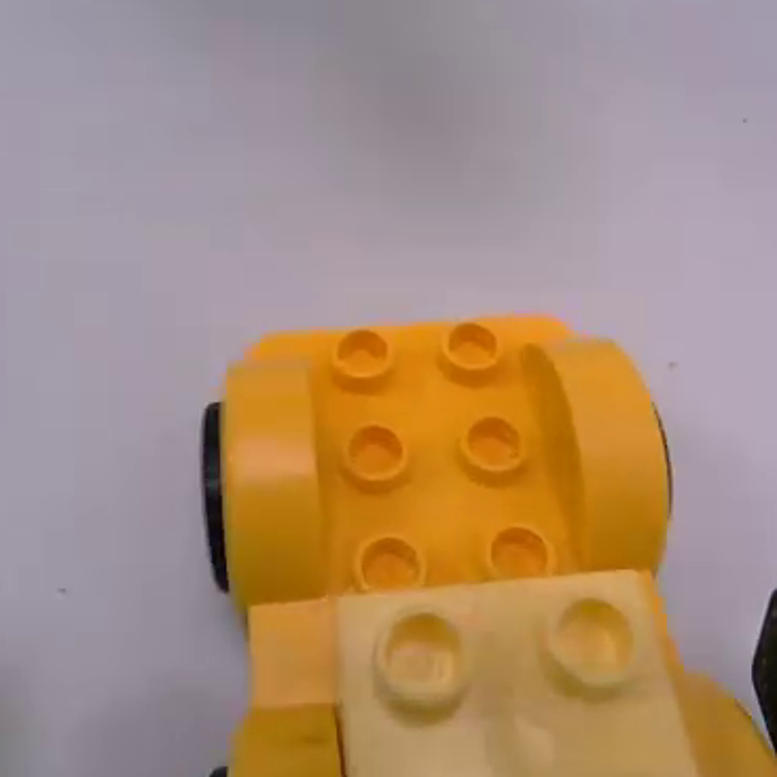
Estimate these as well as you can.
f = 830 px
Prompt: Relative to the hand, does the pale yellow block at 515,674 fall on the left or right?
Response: Right

